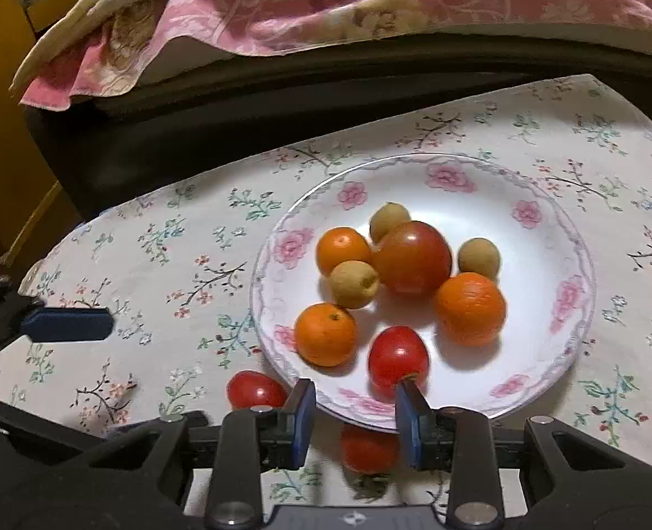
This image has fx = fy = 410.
Distance (the large tomato at (414,256), the white flowered plate at (570,335)) ... 0.087 meters
distance camera to the large tomato at (414,256) ... 0.205 meters
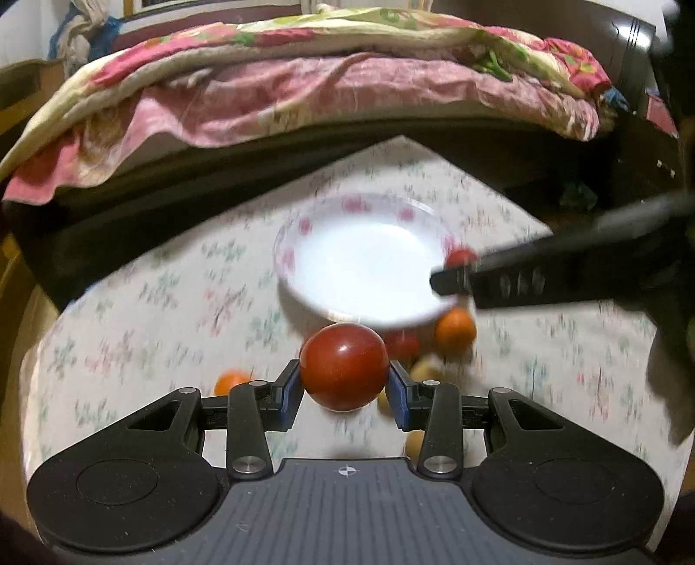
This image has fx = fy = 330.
Distance (the dark red tomato at (343,367), the white flowered plate at (303,226)) ... 0.229 meters
distance camera to the white flowered plate at (303,226) ... 0.330 meters
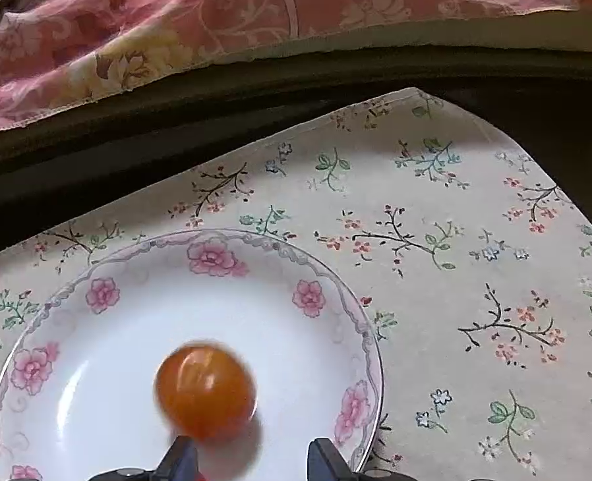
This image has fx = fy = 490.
Distance (the blurred orange tomato at (206,400), point (326,456)) ... 0.065 meters
distance camera to the blurred orange tomato at (206,400) ... 0.165 meters
